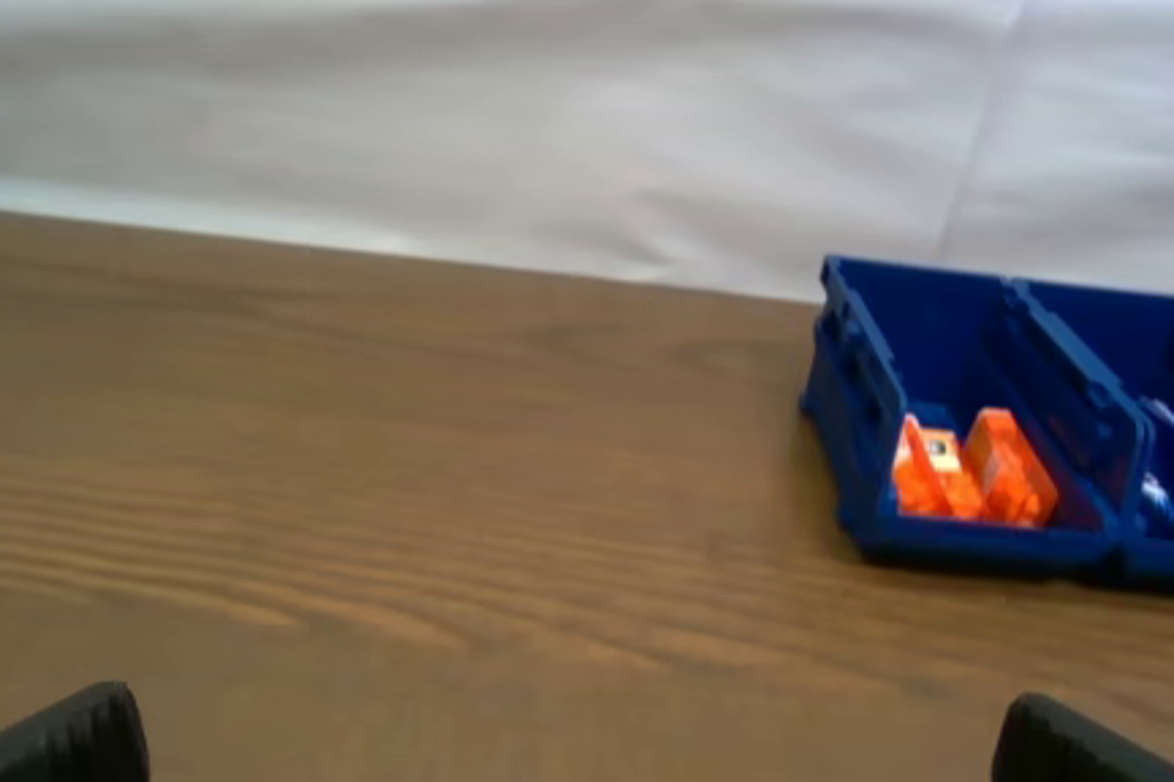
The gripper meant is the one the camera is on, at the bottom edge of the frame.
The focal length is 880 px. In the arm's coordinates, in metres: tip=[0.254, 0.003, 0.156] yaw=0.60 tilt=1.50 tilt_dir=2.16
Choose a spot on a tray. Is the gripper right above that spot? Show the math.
Tray: at (1004, 533)
Going straight down, the gripper lands: below the picture
Gap right in the picture ≈ 0.182 m
Gap up in the picture ≈ 0.227 m
Picture right, in the arm's axes = (cos(yaw), sin(yaw)) = (cos(0.60), sin(0.60)) = (0.825, 0.565)
Picture up, in the arm's axes = (-sin(yaw), cos(yaw)) = (-0.565, 0.825)
Move = gap right × picture right + gap up × picture up = 0.182 × (0.825, 0.565) + 0.227 × (-0.565, 0.825) = (0.022, 0.290) m
Goal = tip + move = (0.254, 0.003) + (0.022, 0.290) = (0.276, 0.293) m
Distance to move = √(0.022² + 0.290²) = 0.291 m
Lined up (within 0.02 m)? 0.291 ≥ 0.02, so no
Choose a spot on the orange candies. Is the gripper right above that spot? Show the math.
Orange candies: at (966, 468)
Going straight down, the gripper lands: below the picture
Gap right in the picture ≈ 0.192 m
Gap up in the picture ≈ 0.289 m
Picture right, in the arm's axes = (cos(yaw), sin(yaw)) = (cos(0.60), sin(0.60)) = (0.825, 0.565)
Picture up, in the arm's axes = (-sin(yaw), cos(yaw)) = (-0.565, 0.825)
Move = gap right × picture right + gap up × picture up = 0.192 × (0.825, 0.565) + 0.289 × (-0.565, 0.825) = (-0.005, 0.347) m
Goal = tip + move = (0.254, 0.003) + (-0.005, 0.347) = (0.249, 0.350) m
Distance to move = √((-0.005)² + 0.347²) = 0.347 m
Lined up (within 0.02 m)? 0.347 ≥ 0.02, so no
